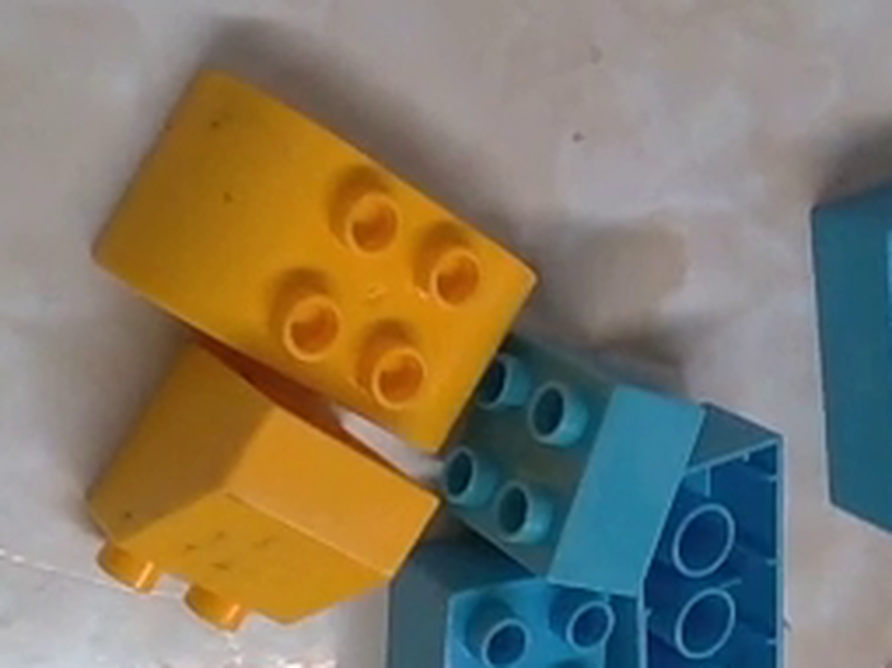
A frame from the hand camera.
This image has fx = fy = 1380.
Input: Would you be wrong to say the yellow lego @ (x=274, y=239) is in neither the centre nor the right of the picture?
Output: No.
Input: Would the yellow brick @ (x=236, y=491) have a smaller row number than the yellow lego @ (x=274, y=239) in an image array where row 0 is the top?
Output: No.
